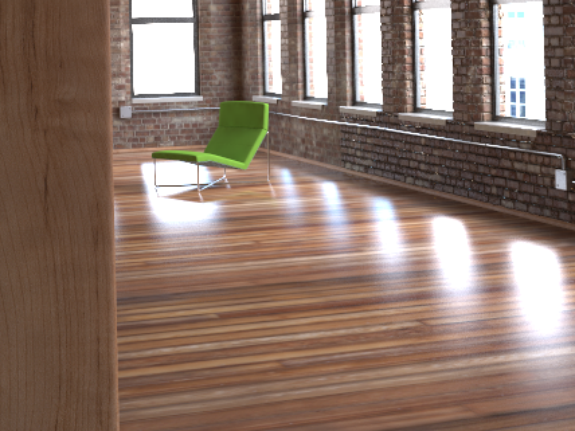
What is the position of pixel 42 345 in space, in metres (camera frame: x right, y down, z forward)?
(-0.32, 0.17, 1.57)

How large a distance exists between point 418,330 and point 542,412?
1.30 metres

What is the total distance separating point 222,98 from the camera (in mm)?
15784

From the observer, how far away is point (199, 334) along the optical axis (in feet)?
19.1

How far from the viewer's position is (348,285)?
6.90 m

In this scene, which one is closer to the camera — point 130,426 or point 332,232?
point 130,426

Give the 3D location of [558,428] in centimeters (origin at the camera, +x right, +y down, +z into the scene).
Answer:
(96, 75, 439)

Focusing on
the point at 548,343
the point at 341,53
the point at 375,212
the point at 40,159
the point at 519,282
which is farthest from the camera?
the point at 341,53

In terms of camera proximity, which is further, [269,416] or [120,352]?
[120,352]

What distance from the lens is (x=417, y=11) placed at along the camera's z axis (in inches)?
436

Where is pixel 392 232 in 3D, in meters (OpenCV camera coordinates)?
(0.76, 0.12, 8.67)

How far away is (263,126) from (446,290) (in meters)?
5.27

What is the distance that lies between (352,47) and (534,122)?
3619 millimetres

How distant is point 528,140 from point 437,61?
1.91m

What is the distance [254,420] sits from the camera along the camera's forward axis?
4542mm

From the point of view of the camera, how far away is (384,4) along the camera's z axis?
11.3m

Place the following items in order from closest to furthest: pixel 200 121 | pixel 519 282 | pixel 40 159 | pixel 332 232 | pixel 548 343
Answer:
pixel 40 159 < pixel 548 343 < pixel 519 282 < pixel 332 232 < pixel 200 121

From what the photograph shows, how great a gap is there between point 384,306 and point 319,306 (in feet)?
1.13

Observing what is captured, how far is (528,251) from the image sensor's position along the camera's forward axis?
25.7ft

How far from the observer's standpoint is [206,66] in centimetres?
1568

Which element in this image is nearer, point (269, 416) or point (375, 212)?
point (269, 416)

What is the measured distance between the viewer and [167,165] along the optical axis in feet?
44.7

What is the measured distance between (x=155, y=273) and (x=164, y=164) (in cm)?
650
